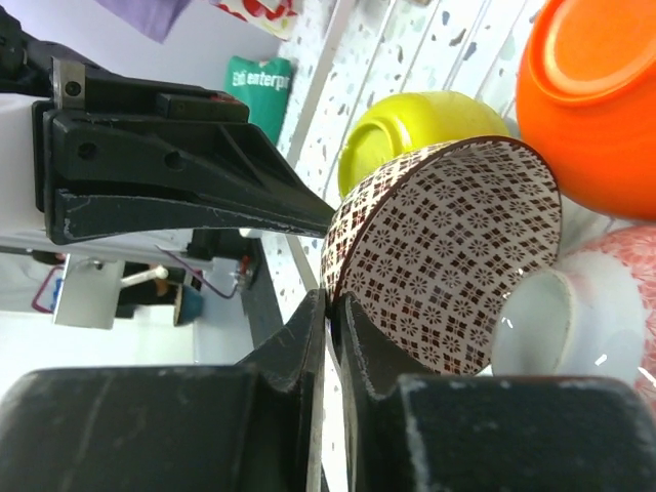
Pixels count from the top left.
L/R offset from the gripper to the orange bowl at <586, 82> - 84 millimeters to the right
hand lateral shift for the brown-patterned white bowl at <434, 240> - 46 millimeters to the right
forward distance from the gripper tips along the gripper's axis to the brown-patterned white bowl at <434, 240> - 39 millimeters
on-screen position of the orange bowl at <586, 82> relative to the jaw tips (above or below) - above
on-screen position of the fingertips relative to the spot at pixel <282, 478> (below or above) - above
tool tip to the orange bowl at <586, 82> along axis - 45 millimeters
